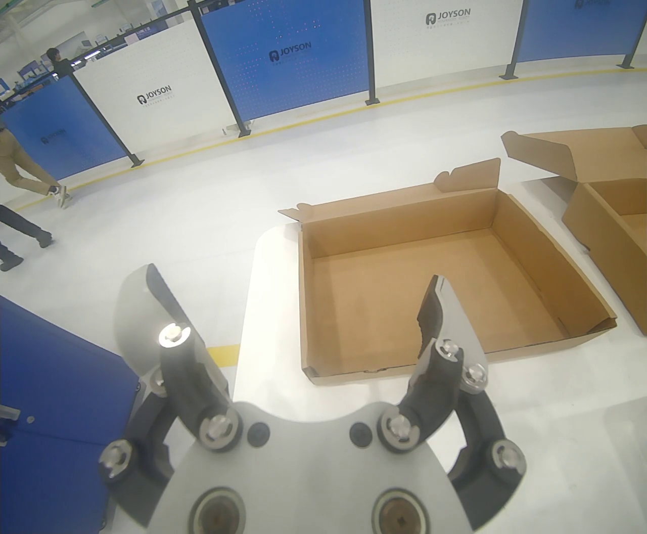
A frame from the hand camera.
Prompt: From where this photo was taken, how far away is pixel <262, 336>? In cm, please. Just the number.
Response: 35.6

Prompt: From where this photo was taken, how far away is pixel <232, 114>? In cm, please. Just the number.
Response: 271.1

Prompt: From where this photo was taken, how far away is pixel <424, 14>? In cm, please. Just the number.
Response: 206.0

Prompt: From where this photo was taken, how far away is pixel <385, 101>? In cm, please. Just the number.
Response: 265.8

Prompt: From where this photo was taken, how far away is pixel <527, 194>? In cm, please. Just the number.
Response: 42.3

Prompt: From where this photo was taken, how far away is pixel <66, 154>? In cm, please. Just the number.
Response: 280.3

